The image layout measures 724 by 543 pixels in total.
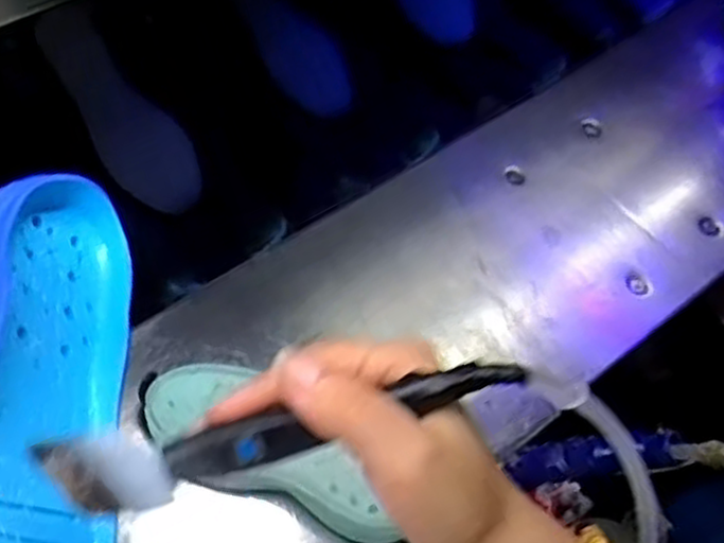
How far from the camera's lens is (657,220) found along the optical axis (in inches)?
29.82

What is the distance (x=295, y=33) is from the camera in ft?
2.581

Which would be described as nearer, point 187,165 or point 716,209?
point 187,165

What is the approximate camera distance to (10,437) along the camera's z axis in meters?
0.319

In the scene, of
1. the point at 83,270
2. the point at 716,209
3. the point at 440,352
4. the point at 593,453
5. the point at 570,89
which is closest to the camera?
the point at 83,270

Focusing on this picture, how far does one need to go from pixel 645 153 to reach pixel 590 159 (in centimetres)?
6.0

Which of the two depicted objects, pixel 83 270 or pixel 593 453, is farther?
pixel 593 453

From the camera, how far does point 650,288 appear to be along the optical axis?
0.705 meters

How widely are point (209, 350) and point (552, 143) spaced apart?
0.379 metres

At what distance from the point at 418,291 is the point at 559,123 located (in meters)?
0.250

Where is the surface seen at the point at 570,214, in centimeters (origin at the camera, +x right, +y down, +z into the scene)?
(17.7, -4.9, 72.9)

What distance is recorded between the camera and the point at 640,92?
0.860 meters

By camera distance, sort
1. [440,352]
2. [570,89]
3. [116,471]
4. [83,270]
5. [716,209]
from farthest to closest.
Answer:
[570,89]
[716,209]
[440,352]
[83,270]
[116,471]

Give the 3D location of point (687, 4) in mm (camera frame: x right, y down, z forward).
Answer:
(354, -294, 945)

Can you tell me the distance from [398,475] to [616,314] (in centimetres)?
46.7

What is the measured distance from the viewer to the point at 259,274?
643 mm

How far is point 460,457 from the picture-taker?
10.71 inches

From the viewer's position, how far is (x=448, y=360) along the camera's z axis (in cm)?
64.0

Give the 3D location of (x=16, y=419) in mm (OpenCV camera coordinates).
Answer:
(-143, 61, 324)

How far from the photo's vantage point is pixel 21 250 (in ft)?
1.164

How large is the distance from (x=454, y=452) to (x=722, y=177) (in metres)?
0.636

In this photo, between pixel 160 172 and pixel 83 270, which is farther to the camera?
pixel 160 172

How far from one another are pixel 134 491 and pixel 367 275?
1.254 ft
